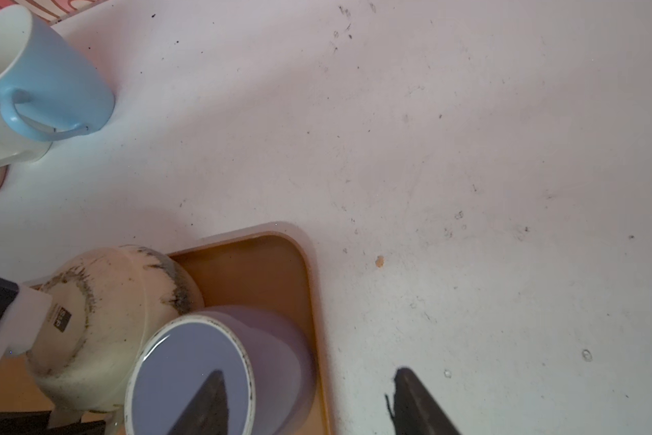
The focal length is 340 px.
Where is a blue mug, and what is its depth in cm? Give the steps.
Position in the image: (23, 67)
Opposite edges: (3, 118), (69, 46)
Size in pixels = sqrt((69 - 3)**2 + (118 - 46)**2) = 98 px
Physical size ~ 8.7 cm
Depth = focal length * physical size / size in pixels = 340 * 8.7 / 98 = 30.2 cm
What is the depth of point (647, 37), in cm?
24.3
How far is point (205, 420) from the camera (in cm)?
7.5
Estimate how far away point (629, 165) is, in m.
0.22
